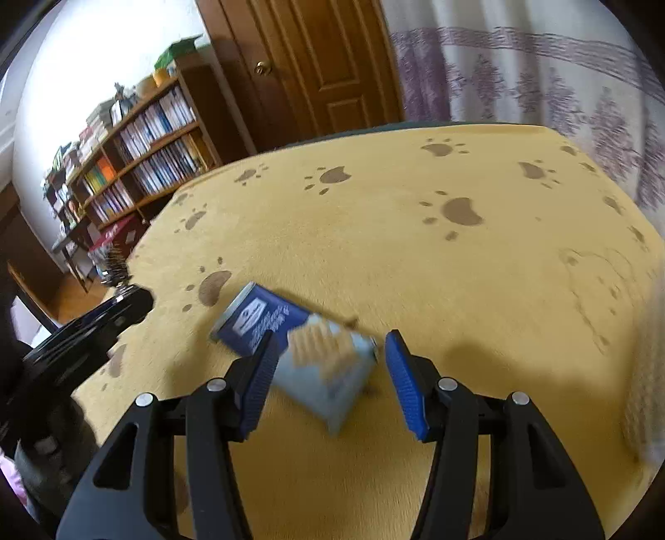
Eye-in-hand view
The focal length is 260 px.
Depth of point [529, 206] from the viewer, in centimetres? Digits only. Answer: 18.9
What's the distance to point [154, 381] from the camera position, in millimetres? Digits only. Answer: 177
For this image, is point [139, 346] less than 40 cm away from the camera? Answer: Yes
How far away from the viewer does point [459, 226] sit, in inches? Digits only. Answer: 7.8
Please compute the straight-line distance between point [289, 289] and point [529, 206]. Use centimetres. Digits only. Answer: 24.4
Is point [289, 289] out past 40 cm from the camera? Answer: No
